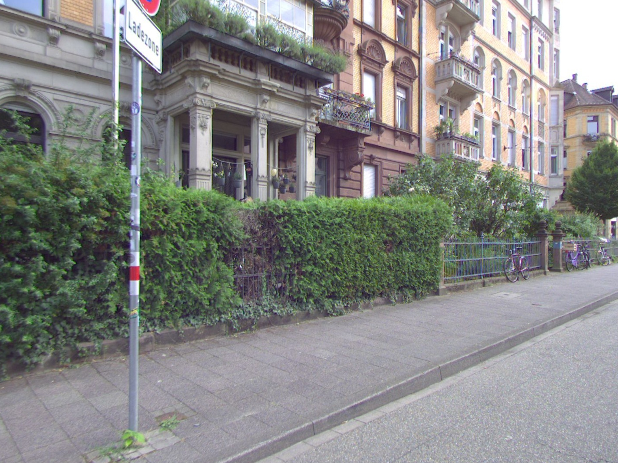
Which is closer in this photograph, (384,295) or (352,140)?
(384,295)

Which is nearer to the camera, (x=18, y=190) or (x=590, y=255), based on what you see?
(x=18, y=190)

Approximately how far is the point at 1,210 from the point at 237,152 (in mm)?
9381

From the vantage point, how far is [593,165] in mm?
36025

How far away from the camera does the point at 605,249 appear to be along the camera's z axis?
67.1 ft

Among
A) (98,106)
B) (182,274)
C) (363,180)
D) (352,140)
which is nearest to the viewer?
(98,106)

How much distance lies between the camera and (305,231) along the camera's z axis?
22.9 feet

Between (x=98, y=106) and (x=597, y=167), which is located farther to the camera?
(x=597, y=167)

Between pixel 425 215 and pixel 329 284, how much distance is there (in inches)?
118

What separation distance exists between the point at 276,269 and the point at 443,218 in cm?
458

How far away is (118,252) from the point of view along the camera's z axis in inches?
191

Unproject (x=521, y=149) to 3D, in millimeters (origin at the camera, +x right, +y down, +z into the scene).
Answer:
(14411, -5379, 29114)

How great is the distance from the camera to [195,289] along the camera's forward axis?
18.5 feet

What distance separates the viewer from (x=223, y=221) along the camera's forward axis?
5905 mm

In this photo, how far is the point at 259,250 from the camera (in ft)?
21.8

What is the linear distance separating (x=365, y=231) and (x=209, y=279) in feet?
10.6

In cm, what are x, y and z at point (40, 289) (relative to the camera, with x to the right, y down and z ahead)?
(-263, 55, 425)

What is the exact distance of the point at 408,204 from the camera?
902 cm

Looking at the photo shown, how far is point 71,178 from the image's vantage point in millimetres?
4536

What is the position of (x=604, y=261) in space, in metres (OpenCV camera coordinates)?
(13.94, 1.37, 20.23)

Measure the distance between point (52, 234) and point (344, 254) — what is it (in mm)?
4493

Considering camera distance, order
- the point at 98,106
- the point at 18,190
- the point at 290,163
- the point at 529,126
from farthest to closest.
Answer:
the point at 529,126, the point at 290,163, the point at 98,106, the point at 18,190

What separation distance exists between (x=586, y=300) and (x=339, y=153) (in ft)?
31.5
